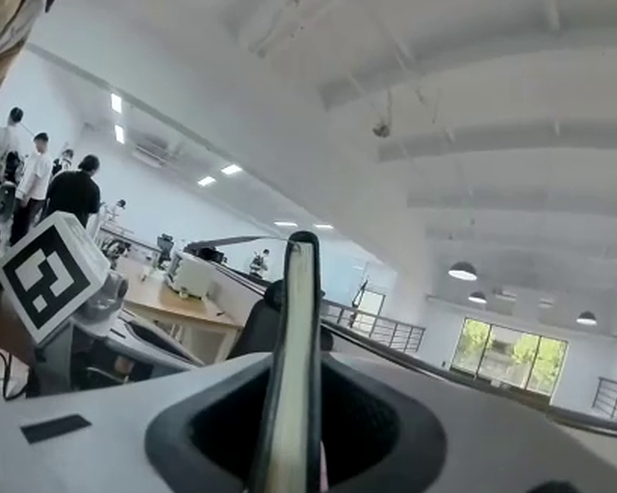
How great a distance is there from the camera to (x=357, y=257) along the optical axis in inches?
195.37

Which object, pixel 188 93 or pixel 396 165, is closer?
pixel 188 93

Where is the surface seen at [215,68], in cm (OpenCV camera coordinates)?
(-103.8, -199.7, 206.0)

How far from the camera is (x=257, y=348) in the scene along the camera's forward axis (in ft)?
3.113

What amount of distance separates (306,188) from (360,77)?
1547 millimetres

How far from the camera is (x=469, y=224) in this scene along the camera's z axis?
3830mm

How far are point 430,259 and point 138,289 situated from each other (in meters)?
5.813

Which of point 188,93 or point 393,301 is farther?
point 393,301

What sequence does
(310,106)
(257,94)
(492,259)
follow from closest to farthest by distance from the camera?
(257,94) → (310,106) → (492,259)

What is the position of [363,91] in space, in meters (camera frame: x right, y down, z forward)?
(0.535, -1.490, 1.913)

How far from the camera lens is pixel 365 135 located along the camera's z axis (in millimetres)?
3168

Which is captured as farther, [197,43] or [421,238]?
[421,238]

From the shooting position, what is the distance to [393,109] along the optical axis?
2.527 m

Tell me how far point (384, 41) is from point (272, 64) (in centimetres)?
134.0

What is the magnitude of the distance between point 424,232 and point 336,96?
3.665 m

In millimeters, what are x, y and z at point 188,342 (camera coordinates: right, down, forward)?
(-1089, 876, 1839)

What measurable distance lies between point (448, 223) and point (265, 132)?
3.796 metres

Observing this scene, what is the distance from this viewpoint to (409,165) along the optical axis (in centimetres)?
345.1

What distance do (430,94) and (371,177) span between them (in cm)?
175.7

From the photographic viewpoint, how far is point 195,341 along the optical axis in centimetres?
172.3

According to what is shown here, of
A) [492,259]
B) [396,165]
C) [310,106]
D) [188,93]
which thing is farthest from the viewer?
[492,259]

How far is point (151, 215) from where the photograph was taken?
465.3cm

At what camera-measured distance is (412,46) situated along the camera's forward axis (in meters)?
1.642
